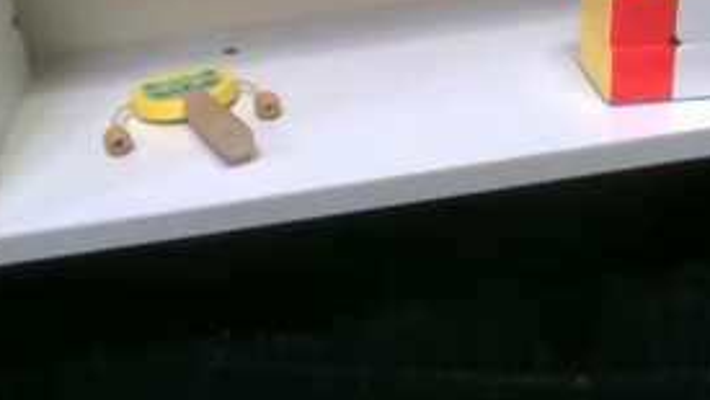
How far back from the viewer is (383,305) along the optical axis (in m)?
0.389

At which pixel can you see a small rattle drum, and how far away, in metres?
(187, 104), 0.364 metres

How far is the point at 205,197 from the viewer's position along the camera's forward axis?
0.312 m

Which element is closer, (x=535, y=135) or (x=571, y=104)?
(x=535, y=135)

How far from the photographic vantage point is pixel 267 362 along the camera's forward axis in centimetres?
36.2

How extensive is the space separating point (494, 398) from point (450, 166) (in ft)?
0.304

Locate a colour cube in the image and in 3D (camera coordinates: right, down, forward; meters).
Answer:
(662, 27), at (0.118, -0.067, 0.337)

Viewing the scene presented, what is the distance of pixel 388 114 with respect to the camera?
357 mm

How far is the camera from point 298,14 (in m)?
0.457

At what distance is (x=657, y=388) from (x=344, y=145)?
0.491 ft

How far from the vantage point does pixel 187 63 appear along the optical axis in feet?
1.378

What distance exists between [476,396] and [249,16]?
23.3 cm

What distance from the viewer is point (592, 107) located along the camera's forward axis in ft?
1.150

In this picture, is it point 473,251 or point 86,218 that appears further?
point 473,251

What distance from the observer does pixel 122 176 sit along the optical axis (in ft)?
1.076

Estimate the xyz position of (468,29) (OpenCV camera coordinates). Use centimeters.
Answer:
(5.6, -8.6, 43.0)

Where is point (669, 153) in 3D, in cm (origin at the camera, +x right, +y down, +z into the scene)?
(11.8, -1.8, 33.2)

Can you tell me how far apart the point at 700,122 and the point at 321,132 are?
5.72 inches
